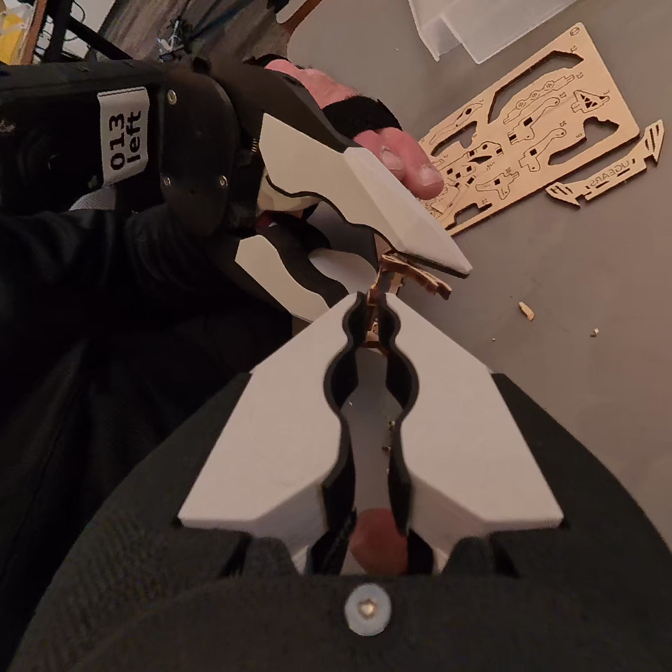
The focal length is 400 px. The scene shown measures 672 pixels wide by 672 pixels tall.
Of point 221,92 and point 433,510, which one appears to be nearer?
point 433,510

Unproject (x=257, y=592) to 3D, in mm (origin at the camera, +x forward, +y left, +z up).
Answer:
(52, 10, -33)

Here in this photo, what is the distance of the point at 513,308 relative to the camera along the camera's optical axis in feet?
0.703

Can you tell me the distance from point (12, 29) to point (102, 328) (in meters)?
2.768

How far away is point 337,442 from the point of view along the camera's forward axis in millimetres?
77

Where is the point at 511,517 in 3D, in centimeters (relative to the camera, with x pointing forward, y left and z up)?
(6.2, -2.9, -3.0)

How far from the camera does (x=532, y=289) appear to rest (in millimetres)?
209

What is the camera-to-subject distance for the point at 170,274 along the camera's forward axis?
361 mm

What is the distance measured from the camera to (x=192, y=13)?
9.710 ft

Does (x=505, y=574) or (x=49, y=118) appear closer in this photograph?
(x=505, y=574)

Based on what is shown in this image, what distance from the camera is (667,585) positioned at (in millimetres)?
51

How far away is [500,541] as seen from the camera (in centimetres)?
5.9

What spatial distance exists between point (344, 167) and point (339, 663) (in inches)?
5.71

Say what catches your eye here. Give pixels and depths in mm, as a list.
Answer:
- assembly (417, 274): 142 mm
- punched wooden parts sheet (530, 134): 226 mm

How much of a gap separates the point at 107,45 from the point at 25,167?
322.6cm

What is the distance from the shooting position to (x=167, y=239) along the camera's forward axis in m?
0.352

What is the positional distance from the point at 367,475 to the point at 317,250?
0.147 m

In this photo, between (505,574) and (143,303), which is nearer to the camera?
(505,574)
